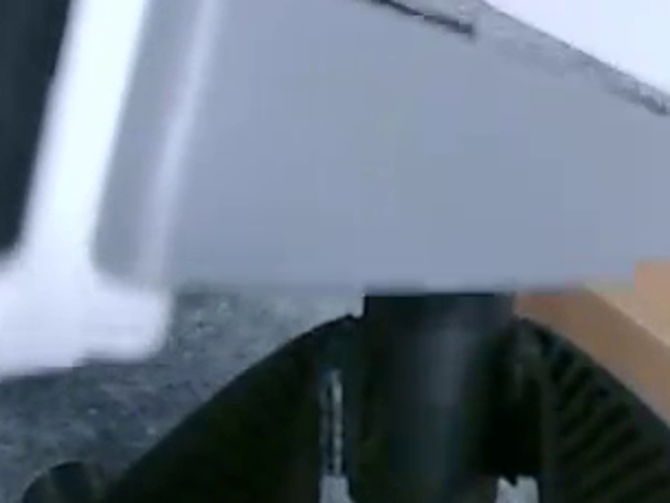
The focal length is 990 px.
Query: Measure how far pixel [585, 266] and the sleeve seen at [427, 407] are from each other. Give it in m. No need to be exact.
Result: 0.03 m
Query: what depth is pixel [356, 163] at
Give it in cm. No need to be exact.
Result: 7 cm
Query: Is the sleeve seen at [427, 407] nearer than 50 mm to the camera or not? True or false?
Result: false
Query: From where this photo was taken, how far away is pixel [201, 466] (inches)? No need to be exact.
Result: 4 in
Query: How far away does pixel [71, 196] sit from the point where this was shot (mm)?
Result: 64 mm
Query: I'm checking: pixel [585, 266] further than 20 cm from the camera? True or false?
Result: false
